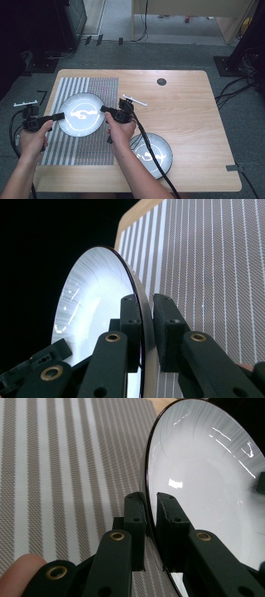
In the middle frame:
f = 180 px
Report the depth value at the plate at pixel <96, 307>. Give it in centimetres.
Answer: 18.0
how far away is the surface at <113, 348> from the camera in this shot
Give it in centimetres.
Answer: 6.2
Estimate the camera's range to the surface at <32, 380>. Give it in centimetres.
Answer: 5.0
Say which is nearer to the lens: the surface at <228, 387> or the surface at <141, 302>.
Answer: surface at <228, 387>
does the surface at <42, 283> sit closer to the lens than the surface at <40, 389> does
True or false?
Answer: false
